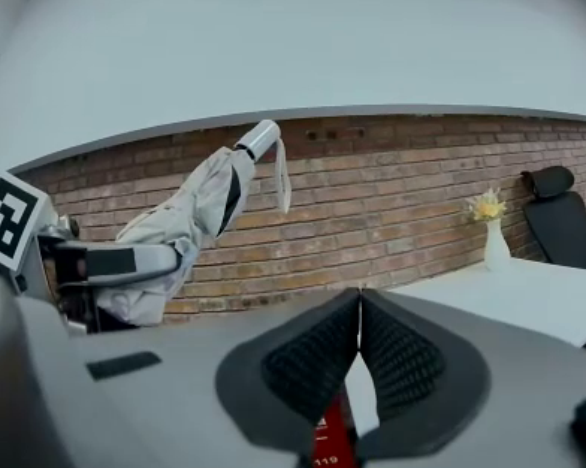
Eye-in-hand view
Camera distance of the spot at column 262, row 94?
0.680 m
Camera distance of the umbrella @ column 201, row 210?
0.213 m
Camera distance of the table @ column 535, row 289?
0.439 m
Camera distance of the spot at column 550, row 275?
0.449 m
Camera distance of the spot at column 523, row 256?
0.768 m
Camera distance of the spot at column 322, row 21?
0.633 m
